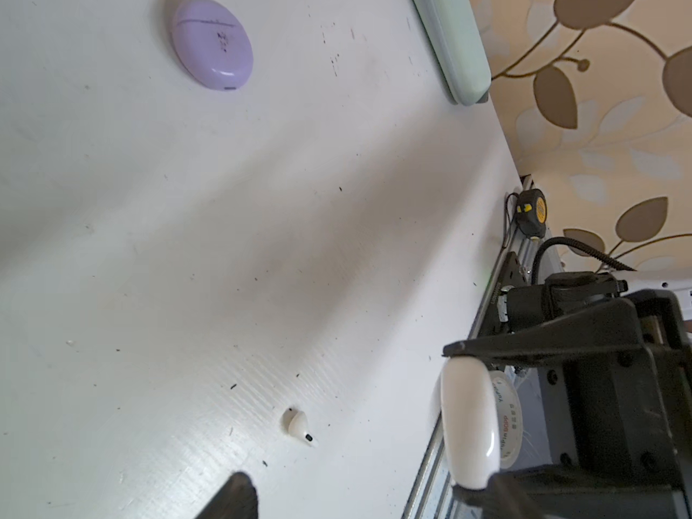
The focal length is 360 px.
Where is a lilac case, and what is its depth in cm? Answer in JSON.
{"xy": [209, 38], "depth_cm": 22.0}
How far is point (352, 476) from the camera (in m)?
0.295
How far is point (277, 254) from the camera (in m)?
0.263
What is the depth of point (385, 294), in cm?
34.7
